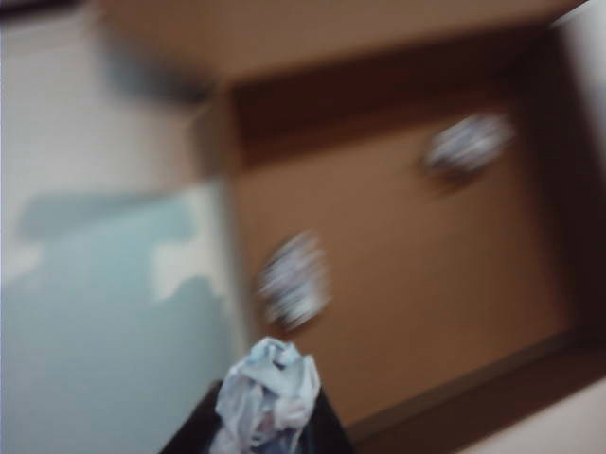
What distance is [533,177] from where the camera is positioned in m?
0.267

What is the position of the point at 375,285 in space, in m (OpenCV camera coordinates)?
(0.036, 0.032, 0.242)

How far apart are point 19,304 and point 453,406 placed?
228 mm

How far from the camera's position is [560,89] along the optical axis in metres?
0.259

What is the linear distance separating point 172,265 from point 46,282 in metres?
0.061

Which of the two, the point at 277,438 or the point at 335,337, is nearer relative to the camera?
the point at 277,438

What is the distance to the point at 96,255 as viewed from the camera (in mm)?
221

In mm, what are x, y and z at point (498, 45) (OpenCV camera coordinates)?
(105, -103, 243)

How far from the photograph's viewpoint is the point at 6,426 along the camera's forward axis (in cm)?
20.5

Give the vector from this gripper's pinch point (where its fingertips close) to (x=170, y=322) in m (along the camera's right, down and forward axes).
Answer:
(-0.064, 0.011, 0.129)

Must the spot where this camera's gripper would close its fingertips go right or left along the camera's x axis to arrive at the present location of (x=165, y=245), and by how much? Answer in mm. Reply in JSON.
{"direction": "left", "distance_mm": 68}

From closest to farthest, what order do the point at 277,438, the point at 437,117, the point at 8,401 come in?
the point at 277,438
the point at 8,401
the point at 437,117

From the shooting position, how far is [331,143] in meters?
0.246

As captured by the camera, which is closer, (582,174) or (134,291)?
(134,291)

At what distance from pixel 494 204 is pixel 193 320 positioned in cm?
18.5

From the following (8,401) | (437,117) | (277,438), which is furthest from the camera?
(437,117)

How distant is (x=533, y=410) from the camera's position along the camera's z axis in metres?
0.199

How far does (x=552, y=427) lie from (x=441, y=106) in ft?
0.662

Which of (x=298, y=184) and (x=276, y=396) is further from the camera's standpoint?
(x=298, y=184)

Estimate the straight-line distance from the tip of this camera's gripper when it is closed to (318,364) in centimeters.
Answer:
14.2

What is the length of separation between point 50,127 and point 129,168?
1.74 inches

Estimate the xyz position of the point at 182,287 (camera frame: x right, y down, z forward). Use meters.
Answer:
(-0.068, 0.031, 0.226)

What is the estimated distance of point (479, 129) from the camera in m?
0.262

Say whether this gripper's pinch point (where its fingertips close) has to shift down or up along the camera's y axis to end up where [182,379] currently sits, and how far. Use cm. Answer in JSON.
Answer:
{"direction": "down", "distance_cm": 4.0}

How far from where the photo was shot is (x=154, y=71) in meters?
0.234

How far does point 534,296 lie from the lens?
257 millimetres

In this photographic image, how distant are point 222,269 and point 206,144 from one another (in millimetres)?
69
